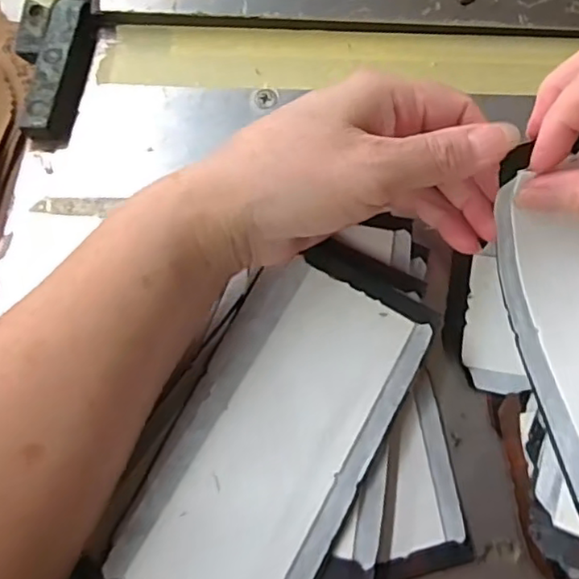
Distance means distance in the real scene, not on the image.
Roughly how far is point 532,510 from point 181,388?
15.1 centimetres

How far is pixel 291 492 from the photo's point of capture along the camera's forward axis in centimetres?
26.3

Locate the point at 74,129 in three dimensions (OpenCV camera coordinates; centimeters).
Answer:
(-10.9, -8.5, 33.9)

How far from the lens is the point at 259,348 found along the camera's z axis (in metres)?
0.278

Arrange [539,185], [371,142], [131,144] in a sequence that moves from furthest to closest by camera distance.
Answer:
[131,144]
[539,185]
[371,142]

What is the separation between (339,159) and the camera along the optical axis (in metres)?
0.218

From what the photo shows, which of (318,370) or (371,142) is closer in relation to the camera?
(371,142)

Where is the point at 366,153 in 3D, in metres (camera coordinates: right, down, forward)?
(0.028, -0.049, 0.220)

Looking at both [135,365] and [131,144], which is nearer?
[135,365]

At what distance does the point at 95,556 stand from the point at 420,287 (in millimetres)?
162

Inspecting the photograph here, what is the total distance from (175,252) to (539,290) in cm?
15.4

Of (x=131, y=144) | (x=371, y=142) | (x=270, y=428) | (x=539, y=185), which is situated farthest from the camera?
(x=131, y=144)

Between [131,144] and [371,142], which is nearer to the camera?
[371,142]

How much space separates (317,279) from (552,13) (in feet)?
0.652

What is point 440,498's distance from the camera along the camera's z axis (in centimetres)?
26.9

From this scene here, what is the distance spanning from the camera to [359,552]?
0.257 meters

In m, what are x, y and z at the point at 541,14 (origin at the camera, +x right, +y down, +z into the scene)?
(0.139, -0.151, 0.310)

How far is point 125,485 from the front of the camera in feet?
0.916

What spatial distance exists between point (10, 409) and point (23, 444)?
0.039 feet

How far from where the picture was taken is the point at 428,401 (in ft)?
0.919

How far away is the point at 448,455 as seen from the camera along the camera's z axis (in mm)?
275

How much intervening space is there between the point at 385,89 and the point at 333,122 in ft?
0.097

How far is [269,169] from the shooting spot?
222 millimetres
